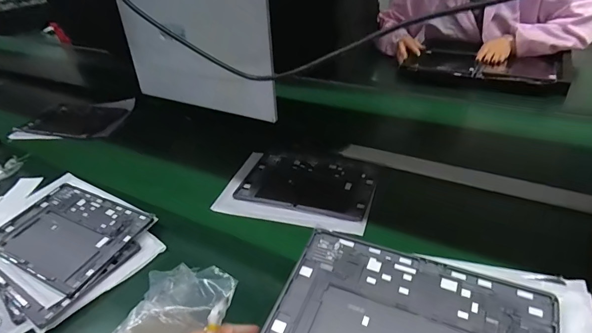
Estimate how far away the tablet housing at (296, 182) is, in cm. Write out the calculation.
Edge pixels: (250, 170), (373, 194)
True span ≈ 24.5 cm
Span in the image = sqrt((373 - 250)^2 + (194 - 170)^2) = 125 px
Focal length ≈ 370 px
Distance from the camera = focal length * true span / span in the image = 370 * 24.5 / 125 = 72.5 cm
